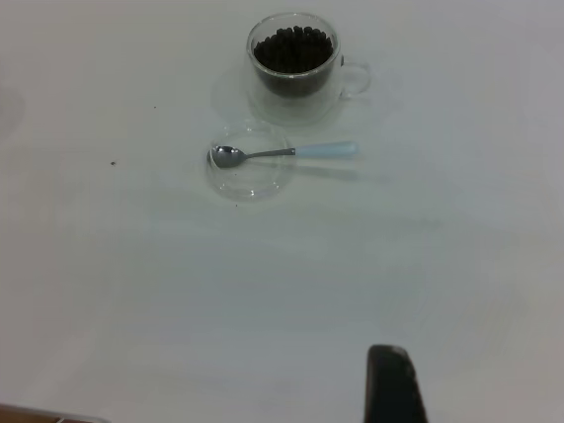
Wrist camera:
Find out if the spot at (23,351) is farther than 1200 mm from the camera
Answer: no
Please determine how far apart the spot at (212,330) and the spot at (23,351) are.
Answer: ~154 mm
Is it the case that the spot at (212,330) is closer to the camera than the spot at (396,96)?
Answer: yes
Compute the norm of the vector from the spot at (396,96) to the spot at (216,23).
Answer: ~227 mm
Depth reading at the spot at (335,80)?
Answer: ~634 mm
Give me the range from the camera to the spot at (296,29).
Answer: ~587 mm
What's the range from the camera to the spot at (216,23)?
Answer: ~693 mm
